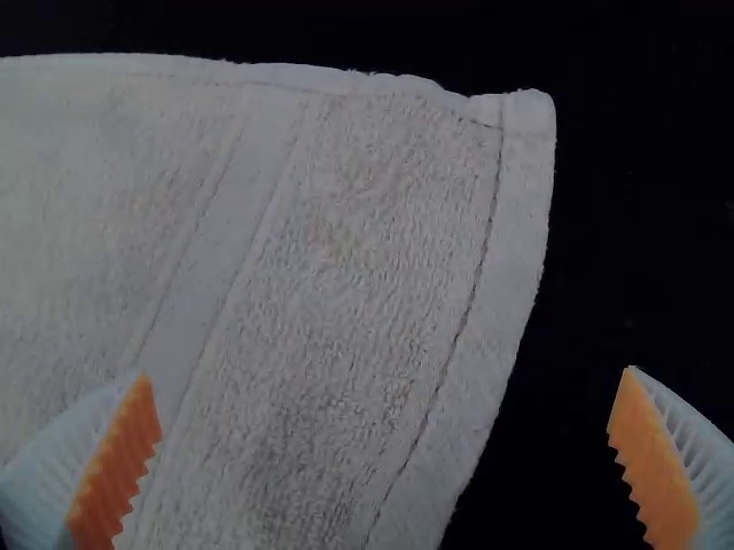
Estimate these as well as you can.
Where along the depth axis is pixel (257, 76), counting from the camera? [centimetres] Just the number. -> 17.6
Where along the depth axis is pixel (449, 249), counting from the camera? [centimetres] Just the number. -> 14.4
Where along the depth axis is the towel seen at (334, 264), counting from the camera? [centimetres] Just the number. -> 15.0
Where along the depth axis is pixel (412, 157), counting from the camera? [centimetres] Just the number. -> 15.5
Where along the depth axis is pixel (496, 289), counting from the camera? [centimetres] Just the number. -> 13.9
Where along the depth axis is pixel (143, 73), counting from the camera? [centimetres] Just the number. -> 18.9
